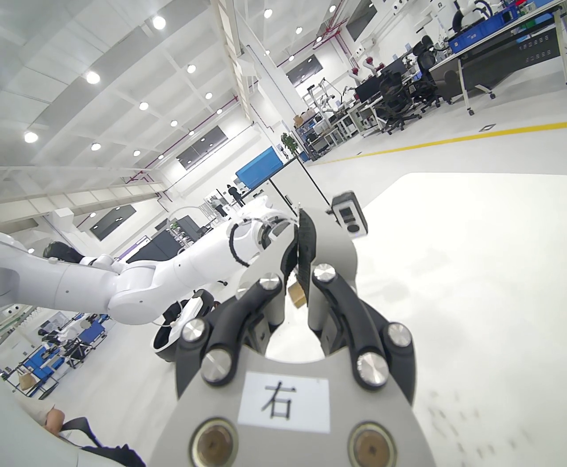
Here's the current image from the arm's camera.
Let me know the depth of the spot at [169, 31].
around 2.97 m
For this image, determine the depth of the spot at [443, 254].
around 0.34 m
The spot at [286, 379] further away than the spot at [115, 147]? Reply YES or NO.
NO
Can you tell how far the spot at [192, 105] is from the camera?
around 5.20 m
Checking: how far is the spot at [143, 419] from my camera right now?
around 1.75 m
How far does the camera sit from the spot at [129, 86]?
around 3.36 m
